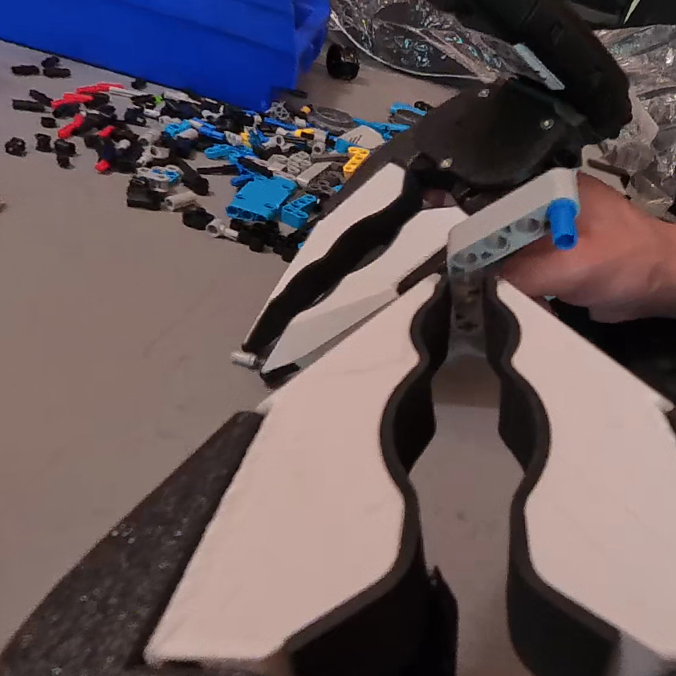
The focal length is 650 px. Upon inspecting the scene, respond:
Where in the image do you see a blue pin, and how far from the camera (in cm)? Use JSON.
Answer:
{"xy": [561, 224], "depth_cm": 11.6}

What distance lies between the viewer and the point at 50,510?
212 millimetres

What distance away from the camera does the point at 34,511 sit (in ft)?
0.692

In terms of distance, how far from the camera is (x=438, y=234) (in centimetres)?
24.7

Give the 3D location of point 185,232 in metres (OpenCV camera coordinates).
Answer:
(-0.072, -0.055, 0.356)

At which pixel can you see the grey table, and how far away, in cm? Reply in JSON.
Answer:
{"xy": [40, 366], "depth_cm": 25.9}

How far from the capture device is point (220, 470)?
3.52 inches

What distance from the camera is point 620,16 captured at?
2.946m

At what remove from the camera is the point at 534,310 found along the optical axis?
0.114 meters

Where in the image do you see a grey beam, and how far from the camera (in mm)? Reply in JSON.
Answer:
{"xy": [511, 229], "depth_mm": 124}

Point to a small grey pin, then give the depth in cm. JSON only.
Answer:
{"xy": [244, 358], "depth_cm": 27.9}

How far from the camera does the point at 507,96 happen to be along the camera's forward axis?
0.269 meters

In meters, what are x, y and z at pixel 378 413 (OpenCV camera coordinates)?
(0.007, 0.011, 0.095)

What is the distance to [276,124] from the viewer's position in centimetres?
49.4
